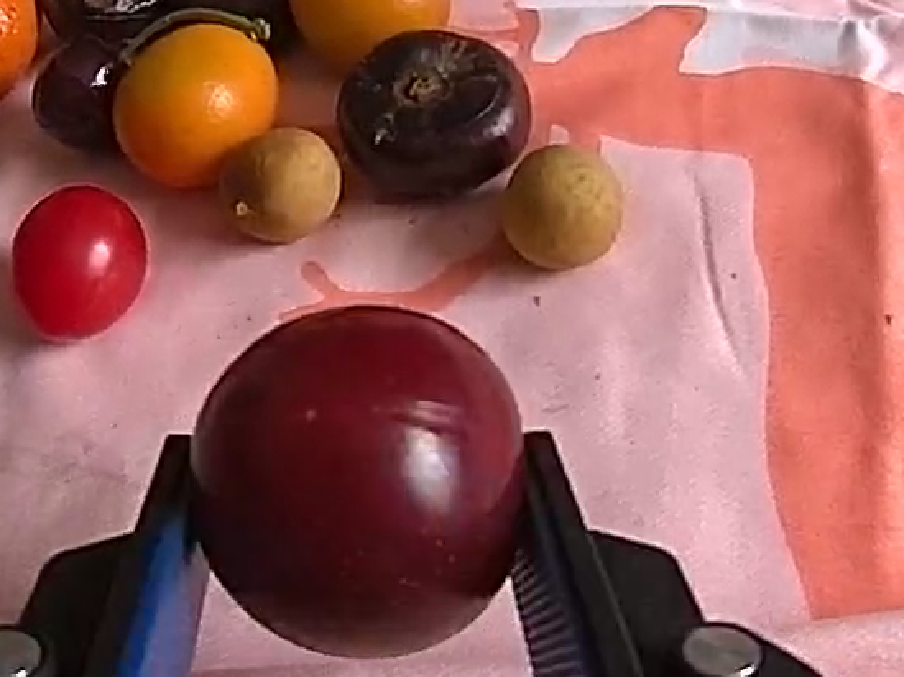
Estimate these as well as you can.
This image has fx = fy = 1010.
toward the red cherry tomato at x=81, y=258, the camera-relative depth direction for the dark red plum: farther
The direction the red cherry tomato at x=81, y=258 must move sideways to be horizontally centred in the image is right.
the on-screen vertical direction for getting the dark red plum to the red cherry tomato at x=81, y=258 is up
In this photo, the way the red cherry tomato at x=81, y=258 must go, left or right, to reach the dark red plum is right.
